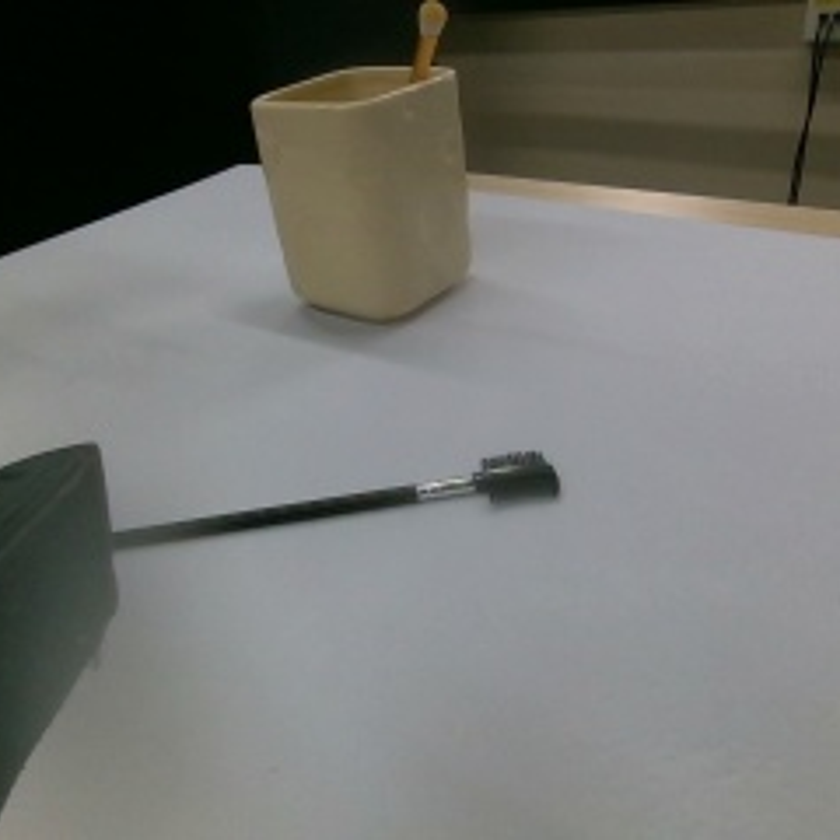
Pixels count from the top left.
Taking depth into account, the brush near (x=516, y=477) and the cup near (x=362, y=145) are 17 centimetres apart.
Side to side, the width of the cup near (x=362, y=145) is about 10 centimetres.
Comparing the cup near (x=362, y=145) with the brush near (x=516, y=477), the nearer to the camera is the brush.
